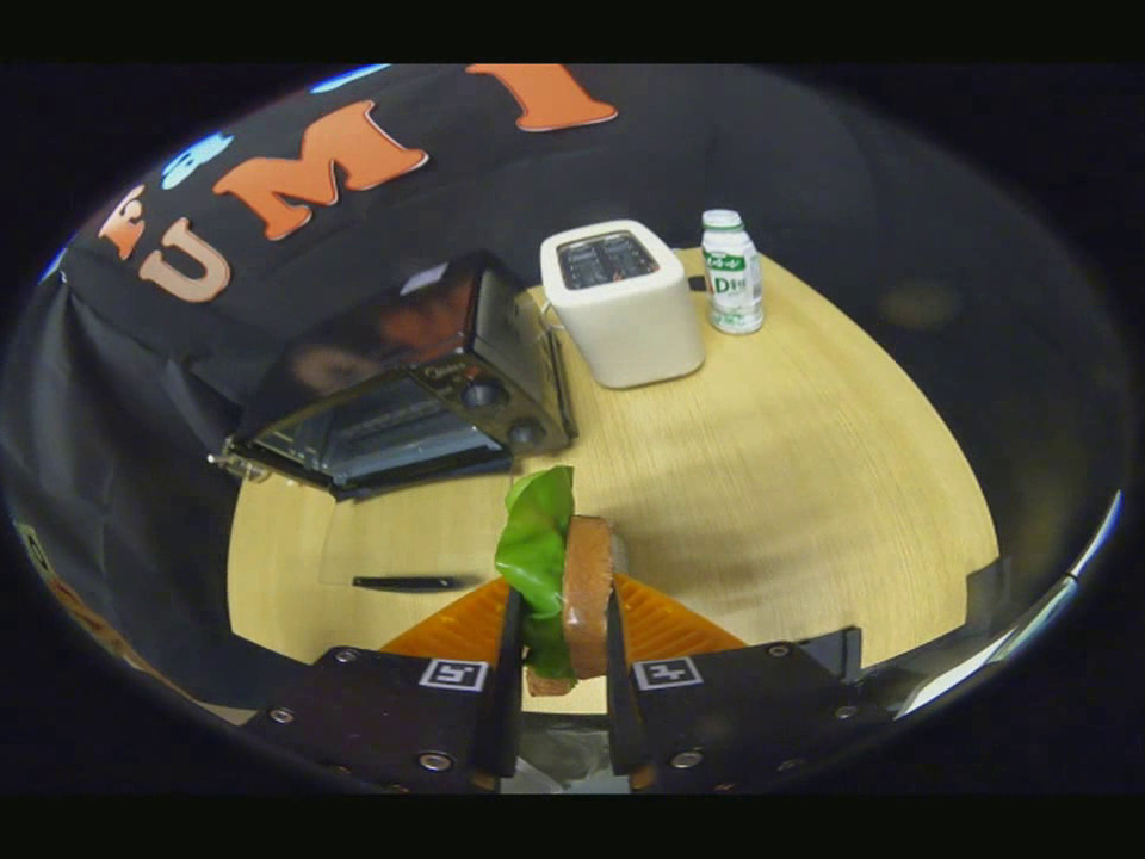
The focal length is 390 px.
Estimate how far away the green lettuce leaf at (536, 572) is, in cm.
12.4
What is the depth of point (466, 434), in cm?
43.0
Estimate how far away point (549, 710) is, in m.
0.26
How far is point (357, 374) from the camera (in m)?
0.29
